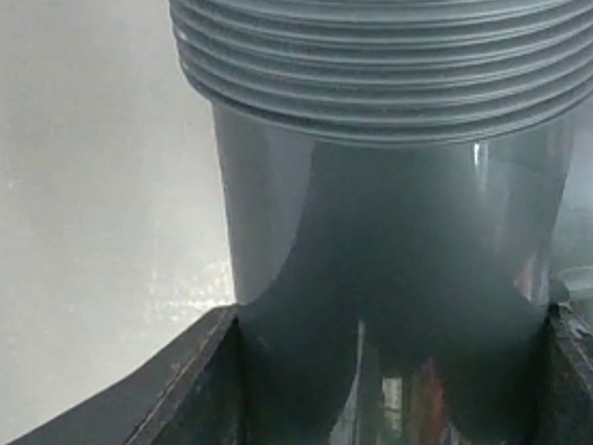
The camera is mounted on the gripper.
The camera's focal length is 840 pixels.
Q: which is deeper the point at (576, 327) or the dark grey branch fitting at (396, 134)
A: The point at (576, 327)
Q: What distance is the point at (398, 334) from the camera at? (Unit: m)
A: 0.105 m
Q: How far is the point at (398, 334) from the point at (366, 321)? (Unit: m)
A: 0.004 m
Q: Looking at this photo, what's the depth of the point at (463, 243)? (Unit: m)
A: 0.099 m
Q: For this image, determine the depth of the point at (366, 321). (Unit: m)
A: 0.104 m
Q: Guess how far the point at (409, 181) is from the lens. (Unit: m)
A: 0.094 m
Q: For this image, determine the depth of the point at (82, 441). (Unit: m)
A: 0.091 m
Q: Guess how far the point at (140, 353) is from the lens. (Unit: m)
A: 0.290 m
